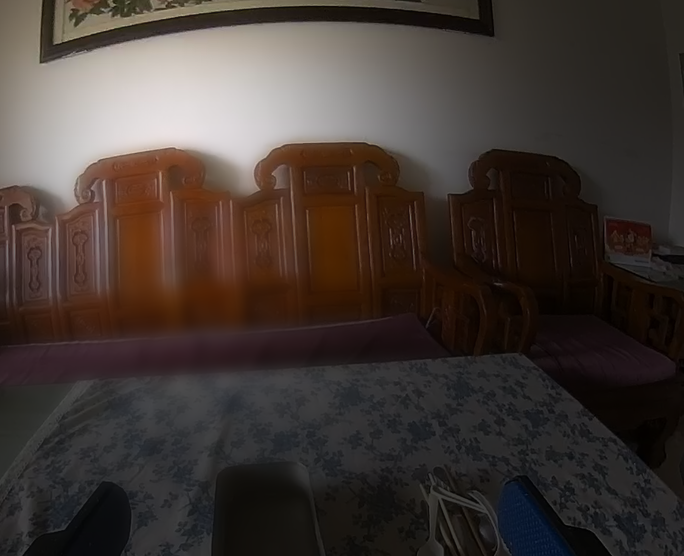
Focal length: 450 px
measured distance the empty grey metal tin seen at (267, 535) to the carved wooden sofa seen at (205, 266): 1.21 m
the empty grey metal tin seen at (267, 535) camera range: 0.48 m
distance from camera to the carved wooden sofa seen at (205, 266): 1.57 m
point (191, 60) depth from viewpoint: 1.51 m
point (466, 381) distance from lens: 0.91 m
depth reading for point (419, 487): 0.58 m
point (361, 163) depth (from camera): 1.62 m
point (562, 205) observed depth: 1.71 m
